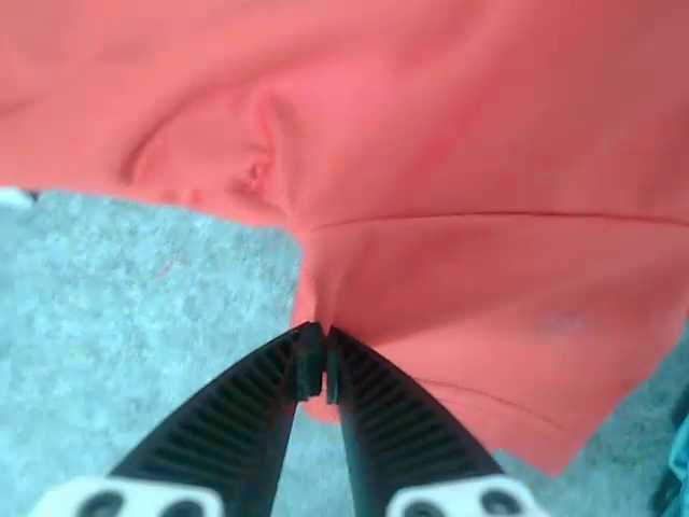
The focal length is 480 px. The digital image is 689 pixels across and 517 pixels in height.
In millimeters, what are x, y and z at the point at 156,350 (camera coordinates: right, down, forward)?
(-71, 33, 174)

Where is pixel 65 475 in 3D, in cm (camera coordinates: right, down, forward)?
(-11.9, 8.9, 19.9)

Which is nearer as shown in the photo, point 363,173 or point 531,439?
point 363,173

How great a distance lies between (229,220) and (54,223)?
0.058 meters

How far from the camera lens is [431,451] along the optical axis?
8.6cm

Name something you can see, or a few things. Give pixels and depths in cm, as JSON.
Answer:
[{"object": "red shirt", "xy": [452, 139], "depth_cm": 13.5}]

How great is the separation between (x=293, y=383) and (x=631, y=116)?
11.4cm

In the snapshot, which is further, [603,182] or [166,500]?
[603,182]

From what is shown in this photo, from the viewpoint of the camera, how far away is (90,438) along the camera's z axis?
0.628 ft

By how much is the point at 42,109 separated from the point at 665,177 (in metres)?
0.173

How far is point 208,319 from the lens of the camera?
0.169m

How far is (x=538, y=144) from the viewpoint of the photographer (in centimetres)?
13.5

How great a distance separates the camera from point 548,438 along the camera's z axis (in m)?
0.175

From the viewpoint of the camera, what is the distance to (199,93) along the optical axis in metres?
0.130

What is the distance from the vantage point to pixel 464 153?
137 mm

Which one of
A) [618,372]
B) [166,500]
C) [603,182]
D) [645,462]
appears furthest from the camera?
[645,462]

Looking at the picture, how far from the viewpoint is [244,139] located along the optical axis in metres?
0.134

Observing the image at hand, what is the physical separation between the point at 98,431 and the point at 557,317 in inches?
6.87
